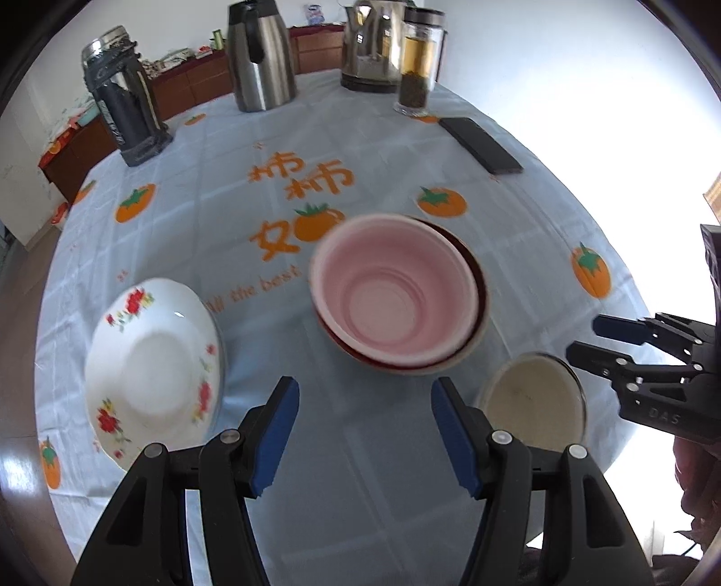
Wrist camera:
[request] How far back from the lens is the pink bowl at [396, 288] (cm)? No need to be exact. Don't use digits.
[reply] Twenty-four centimetres.
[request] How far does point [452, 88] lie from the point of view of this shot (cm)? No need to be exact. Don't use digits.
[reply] One hundred seventy-two centimetres.
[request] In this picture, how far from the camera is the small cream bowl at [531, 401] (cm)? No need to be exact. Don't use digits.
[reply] Twenty-one centimetres.
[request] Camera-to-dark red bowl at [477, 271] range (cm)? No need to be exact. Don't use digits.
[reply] Twenty centimetres.
